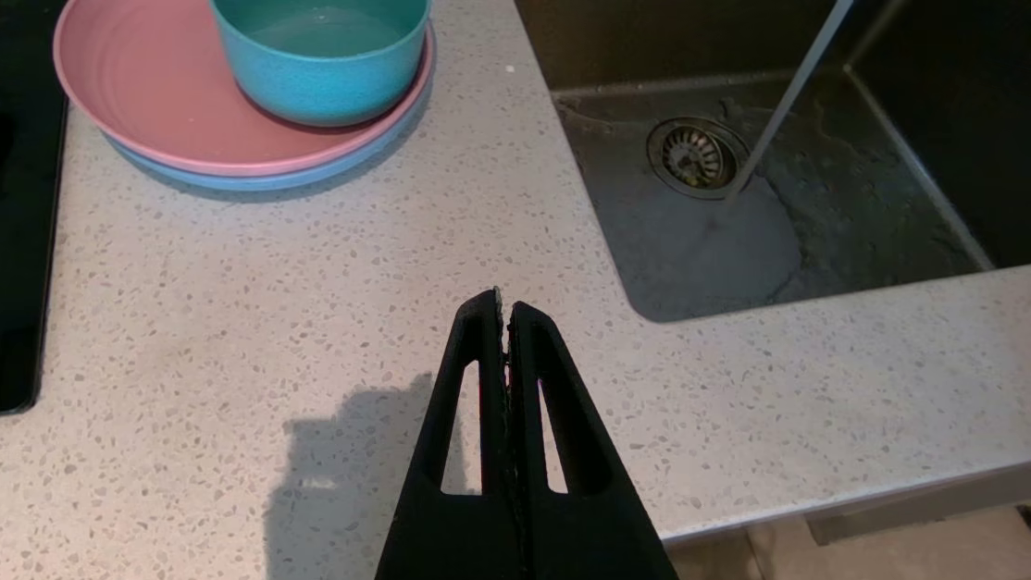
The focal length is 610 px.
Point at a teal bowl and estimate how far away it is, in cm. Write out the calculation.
Position in the image: (296, 61)
Endpoints: (229, 63), (418, 63)
Size in the image = 418 - 229 = 189 px
Real size ~ 9.6 cm
Depth = focal length * real size / size in the image = 610 * 9.6 / 189 = 31.0 cm
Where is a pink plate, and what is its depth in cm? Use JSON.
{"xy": [144, 75], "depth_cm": 34.2}
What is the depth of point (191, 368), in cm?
28.8
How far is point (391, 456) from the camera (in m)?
0.277
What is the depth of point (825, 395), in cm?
31.4
